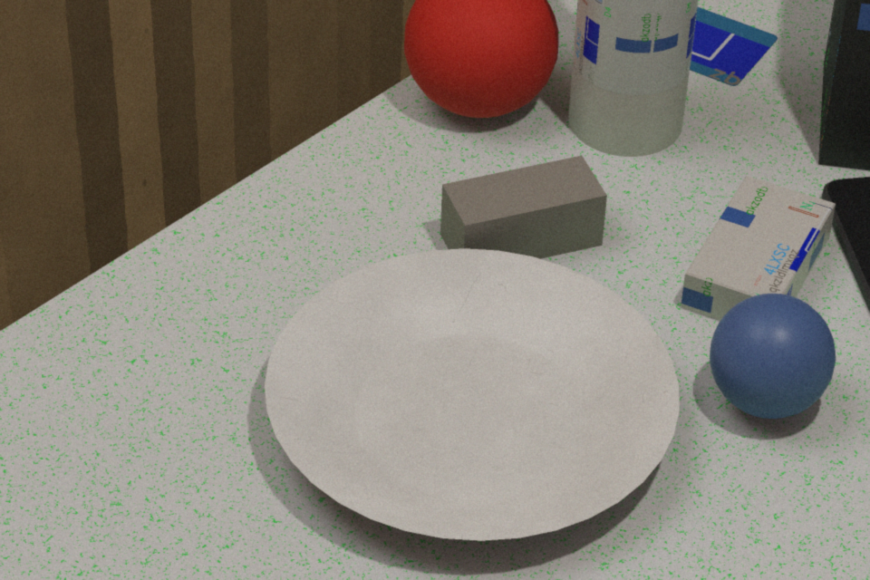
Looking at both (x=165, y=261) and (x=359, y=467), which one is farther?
(x=165, y=261)

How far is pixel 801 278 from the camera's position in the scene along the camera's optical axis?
1.159 meters

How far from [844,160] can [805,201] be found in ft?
0.211

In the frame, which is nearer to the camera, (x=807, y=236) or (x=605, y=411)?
(x=605, y=411)

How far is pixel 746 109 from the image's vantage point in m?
1.270

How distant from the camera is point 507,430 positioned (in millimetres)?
1084

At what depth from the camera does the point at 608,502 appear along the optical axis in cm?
102.7

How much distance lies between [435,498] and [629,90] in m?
0.268

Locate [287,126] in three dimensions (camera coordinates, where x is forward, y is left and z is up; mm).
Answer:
(1853, 114, 126)

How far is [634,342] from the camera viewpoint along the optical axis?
110.7 centimetres

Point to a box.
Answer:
(758, 247)

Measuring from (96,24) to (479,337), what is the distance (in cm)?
59.5

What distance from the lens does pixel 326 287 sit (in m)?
1.123

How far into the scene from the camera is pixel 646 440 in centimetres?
106.1

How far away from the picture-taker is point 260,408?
3.593 ft

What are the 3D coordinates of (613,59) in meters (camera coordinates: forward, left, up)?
(1.199, -0.089, 0.115)

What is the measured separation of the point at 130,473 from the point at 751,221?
32.8cm

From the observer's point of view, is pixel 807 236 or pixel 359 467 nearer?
pixel 359 467

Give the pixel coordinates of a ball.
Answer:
(772, 355)
